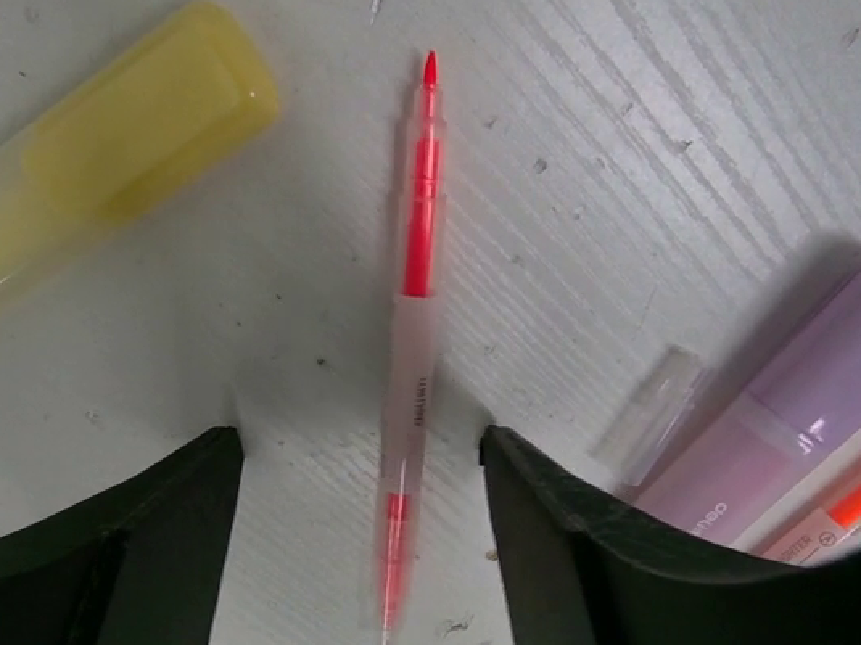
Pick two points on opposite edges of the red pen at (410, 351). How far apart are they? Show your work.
Real size ≈ 1.0 cm
Endpoints: (391, 349), (436, 354)
Size in the image = √((436 − 391)² + (354 − 349)²) = 45 px
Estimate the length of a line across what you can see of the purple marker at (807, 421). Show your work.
Real size ≈ 2.4 cm
Endpoints: (760, 373), (836, 450)
Size in the image = √((836 − 760)² + (450 − 373)²) = 108 px
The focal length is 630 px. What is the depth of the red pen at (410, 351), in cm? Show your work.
Distance = focal length × real size / size in the image = 630 × 1.0 / 45 = 14.0 cm
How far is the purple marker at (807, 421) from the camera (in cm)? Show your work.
Distance = focal length × real size / size in the image = 630 × 2.4 / 108 = 14.0 cm
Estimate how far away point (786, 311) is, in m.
0.14
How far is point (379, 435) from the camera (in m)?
0.15
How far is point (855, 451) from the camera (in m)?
0.15
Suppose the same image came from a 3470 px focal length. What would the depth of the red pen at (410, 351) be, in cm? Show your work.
Distance = focal length × real size / size in the image = 3470 × 1.0 / 45 = 77.1 cm
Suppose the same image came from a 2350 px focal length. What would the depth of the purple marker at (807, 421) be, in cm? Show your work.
Distance = focal length × real size / size in the image = 2350 × 2.4 / 108 = 52.2 cm
